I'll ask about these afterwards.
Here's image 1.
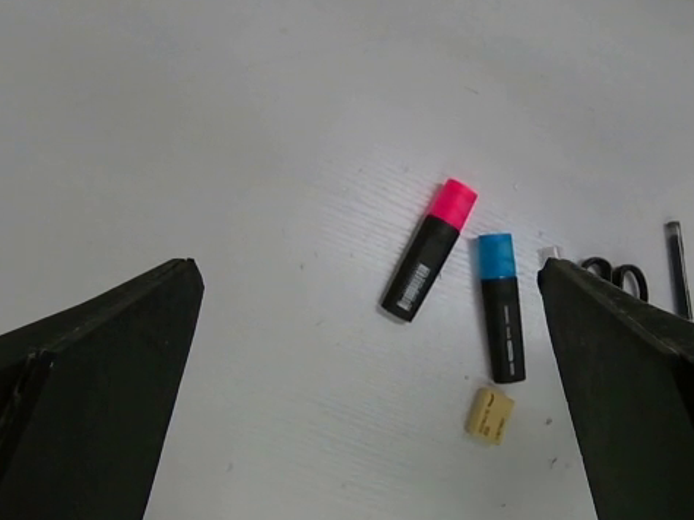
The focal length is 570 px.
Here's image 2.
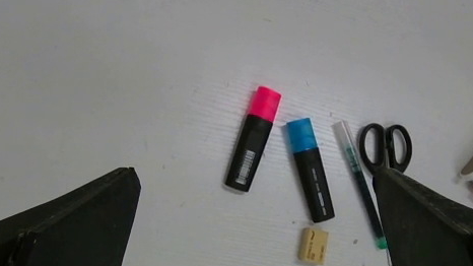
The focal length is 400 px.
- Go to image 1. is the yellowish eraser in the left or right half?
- Right.
